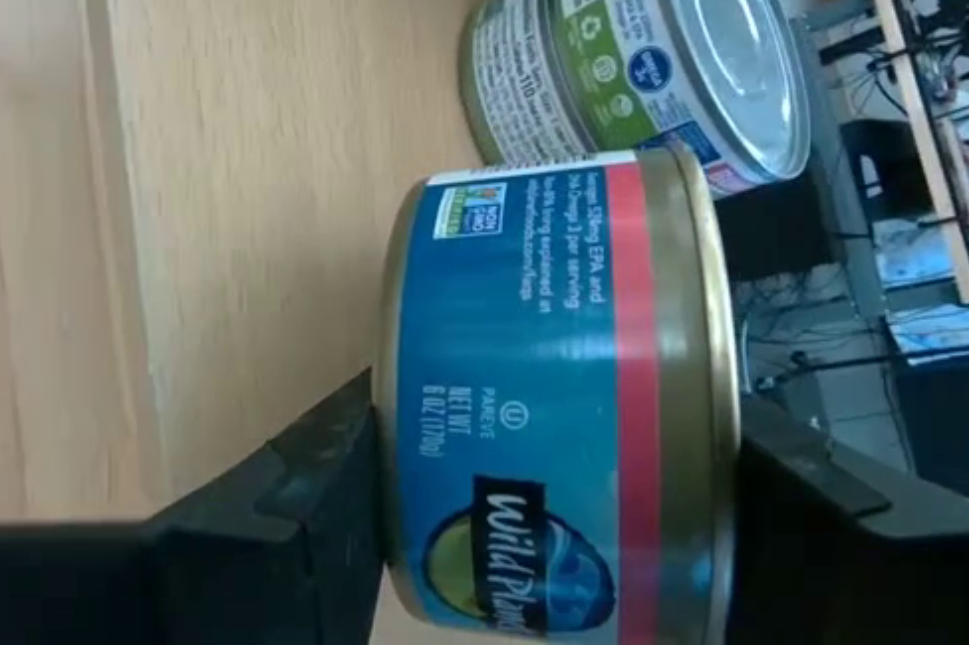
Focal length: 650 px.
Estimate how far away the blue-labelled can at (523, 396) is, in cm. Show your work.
True size: about 4.3 cm
Opposite edges: (382, 396), (737, 396)
Size in the image = 737 - 382 = 355 px
Depth = focal length * true size / size in the image = 650 * 4.3 / 355 = 7.9 cm
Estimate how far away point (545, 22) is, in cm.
16.3
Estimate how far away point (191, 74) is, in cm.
12.8
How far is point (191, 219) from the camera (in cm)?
12.2
